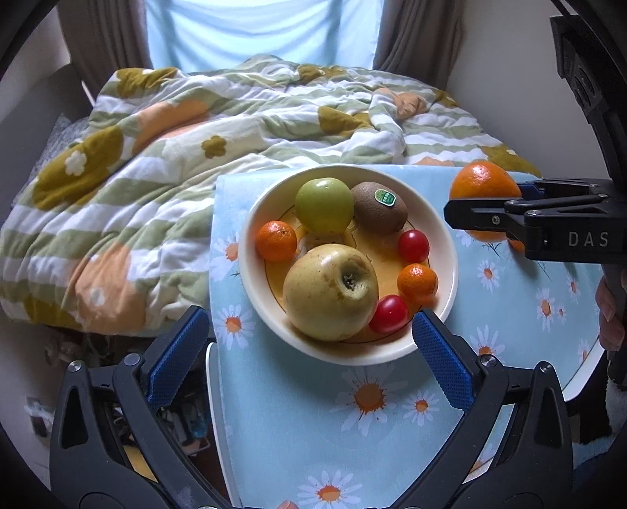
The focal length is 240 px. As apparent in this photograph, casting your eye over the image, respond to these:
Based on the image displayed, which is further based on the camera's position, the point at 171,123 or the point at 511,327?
the point at 171,123

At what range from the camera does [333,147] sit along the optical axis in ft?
2.005

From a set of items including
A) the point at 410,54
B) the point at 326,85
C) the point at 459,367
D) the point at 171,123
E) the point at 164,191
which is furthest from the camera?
the point at 410,54

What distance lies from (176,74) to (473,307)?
990mm

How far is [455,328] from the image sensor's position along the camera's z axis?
7.82 inches

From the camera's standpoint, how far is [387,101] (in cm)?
69.9

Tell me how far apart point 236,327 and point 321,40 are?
1.485 metres

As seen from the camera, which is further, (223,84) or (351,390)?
(223,84)

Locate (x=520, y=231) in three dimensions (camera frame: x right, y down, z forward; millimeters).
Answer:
(98, -4, 82)

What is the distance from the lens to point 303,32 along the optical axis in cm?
97.7

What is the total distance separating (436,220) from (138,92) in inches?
37.26

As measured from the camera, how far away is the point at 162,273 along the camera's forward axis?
393mm

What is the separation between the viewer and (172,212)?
0.470 metres

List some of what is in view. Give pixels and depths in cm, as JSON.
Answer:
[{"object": "mandarin", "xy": [276, 241], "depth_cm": 19.7}, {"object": "bowl", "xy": [445, 235], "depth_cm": 21.6}, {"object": "yellow apple", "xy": [331, 292], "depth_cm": 14.5}]

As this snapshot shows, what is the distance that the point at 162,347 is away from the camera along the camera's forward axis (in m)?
0.072

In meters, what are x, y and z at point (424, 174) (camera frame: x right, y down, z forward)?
(0.163, -0.094, 0.315)

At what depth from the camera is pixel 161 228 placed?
1.471ft

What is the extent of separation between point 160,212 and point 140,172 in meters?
0.130
